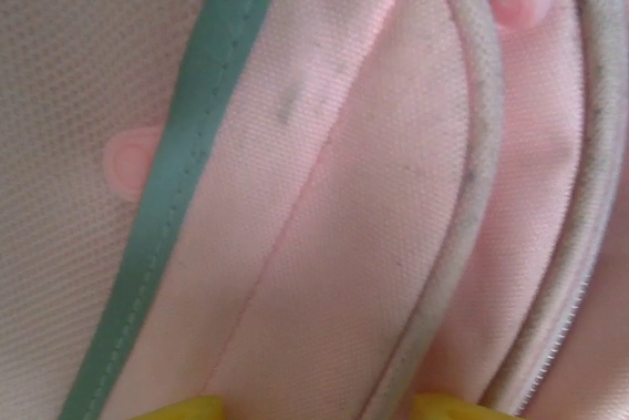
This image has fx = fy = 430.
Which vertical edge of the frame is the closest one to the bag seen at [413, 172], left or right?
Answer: right
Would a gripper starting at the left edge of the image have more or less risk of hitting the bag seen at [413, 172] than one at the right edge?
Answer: less
